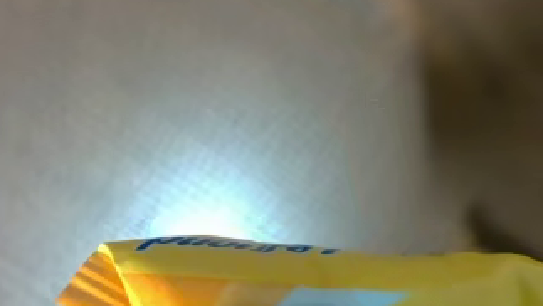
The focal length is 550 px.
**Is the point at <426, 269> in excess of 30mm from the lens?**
yes

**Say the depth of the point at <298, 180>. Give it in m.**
about 0.192m

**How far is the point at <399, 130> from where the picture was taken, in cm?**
about 18.3cm

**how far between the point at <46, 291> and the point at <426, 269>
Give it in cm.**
about 18.9cm

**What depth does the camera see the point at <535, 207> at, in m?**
about 0.176m

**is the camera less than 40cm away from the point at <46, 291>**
yes

